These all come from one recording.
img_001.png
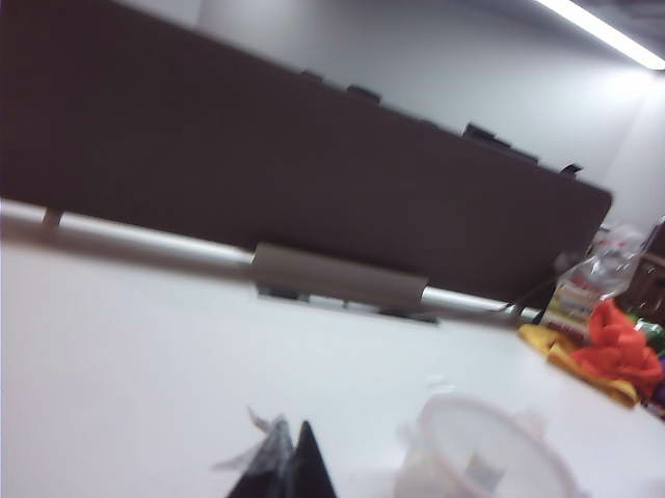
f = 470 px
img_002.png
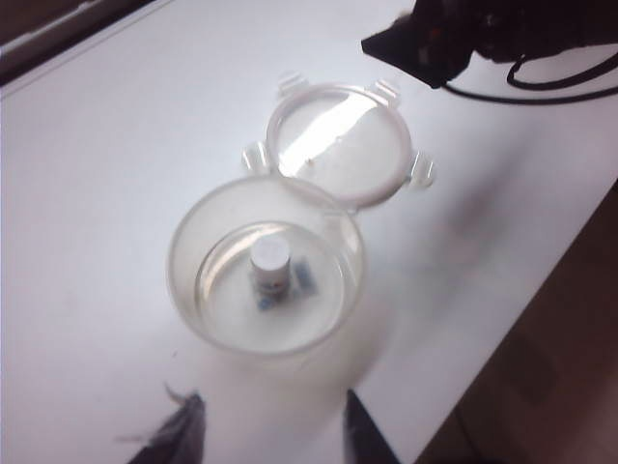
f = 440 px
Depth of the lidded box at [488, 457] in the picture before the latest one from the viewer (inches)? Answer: Approximately 18.4 inches.
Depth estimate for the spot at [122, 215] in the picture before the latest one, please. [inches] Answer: Approximately 29.9 inches.
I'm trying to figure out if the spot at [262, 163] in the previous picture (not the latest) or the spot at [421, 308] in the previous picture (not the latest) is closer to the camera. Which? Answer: Closer: the spot at [262, 163] in the previous picture (not the latest)
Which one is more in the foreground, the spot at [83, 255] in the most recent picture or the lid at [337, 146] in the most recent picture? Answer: The spot at [83, 255] in the most recent picture is closer to the camera.
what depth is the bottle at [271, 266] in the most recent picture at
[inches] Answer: Looks like 13.6 inches.
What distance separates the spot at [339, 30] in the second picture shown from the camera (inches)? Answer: I'd estimate 21.9 inches.
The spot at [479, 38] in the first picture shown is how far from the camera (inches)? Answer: The camera is 131.6 inches from the spot at [479, 38] in the first picture shown.
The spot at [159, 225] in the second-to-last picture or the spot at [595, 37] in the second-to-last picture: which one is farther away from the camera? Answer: The spot at [595, 37] in the second-to-last picture is more distant.
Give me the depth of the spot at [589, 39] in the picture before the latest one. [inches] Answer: Looks like 131.8 inches.
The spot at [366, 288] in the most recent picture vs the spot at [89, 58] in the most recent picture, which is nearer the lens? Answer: The spot at [366, 288] in the most recent picture.
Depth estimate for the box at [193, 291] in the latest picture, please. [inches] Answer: 15.8 inches.
